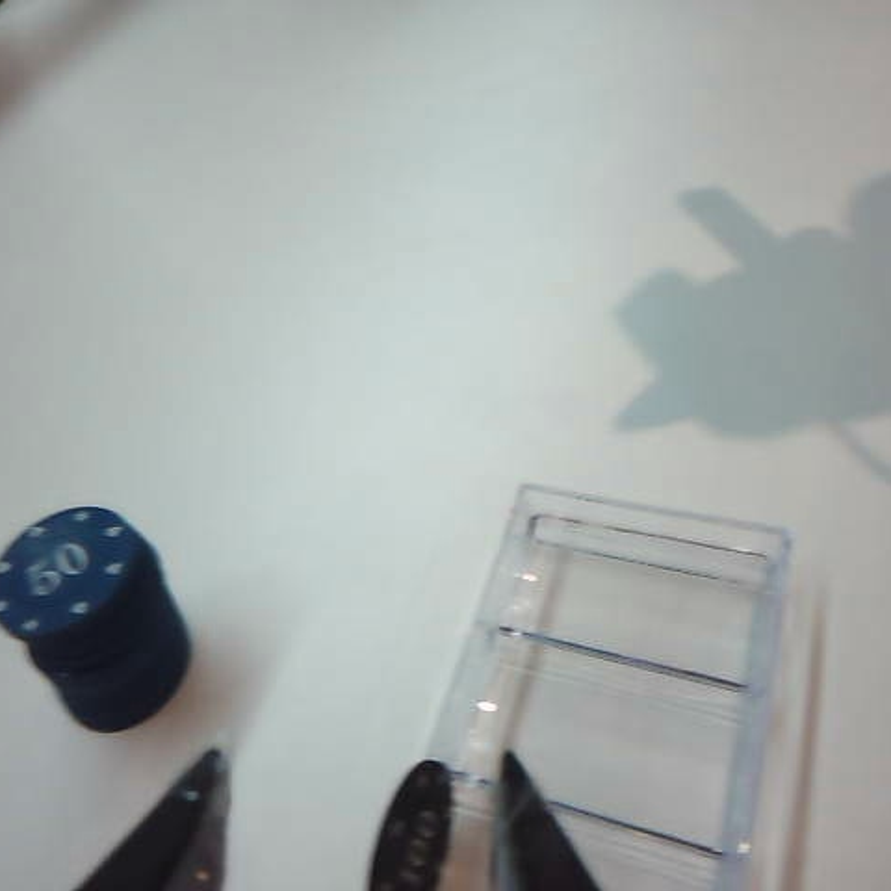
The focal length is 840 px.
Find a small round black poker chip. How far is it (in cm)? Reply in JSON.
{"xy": [77, 585], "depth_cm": 21.4}
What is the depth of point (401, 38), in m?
0.506
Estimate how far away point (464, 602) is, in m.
0.254
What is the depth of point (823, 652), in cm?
22.7
